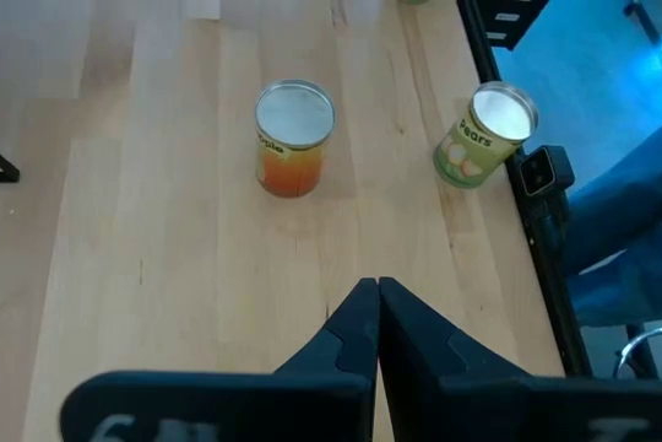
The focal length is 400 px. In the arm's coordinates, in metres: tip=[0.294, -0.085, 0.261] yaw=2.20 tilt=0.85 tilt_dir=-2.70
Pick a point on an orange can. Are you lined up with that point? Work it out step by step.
Orange can: pixel (293, 109)
Where the gripper would land if lowered straight down: (287, 387)
Error right in the picture ≈ -0.017 m
Error up in the picture ≈ 0.206 m
Picture right, in the arm's axes = (cos(yaw), sin(yaw)) = (cos(2.20), sin(2.20)) = (-0.589, 0.808)
Picture up, in the arm's axes = (-sin(yaw), cos(yaw)) = (-0.808, -0.589)
Move = error right × picture right + error up × picture up = -0.017 × (-0.589, 0.808) + 0.206 × (-0.808, -0.589) = (-0.156, -0.135) m
Goal = tip + move = (0.294, -0.085) + (-0.156, -0.135) = (0.138, -0.220) m
Length of the move = √((-0.156)² + (-0.135)²) = 0.206 m
Lined up (within 0.02 m)? 0.206 ≥ 0.02, so no
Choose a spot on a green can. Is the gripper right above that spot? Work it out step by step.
Green can: pixel (484, 136)
Where the gripper would land if lowered straight down: (287, 387)
Error right in the picture ≈ 0.161 m
Error up in the picture ≈ 0.209 m
Picture right, in the arm's axes = (cos(yaw), sin(yaw)) = (cos(2.20), sin(2.20)) = (-0.589, 0.808)
Picture up, in the arm's axes = (-sin(yaw), cos(yaw)) = (-0.808, -0.589)
Move = error right × picture right + error up × picture up = 0.161 × (-0.589, 0.808) + 0.209 × (-0.808, -0.589) = (-0.264, 0.007) m
Goal = tip + move = (0.294, -0.085) + (-0.264, 0.007) = (0.030, -0.078) m
Length of the move = √((-0.264)² + 0.007²) = 0.264 m
Lined up (within 0.02 m)? 0.264 ≥ 0.02, so no
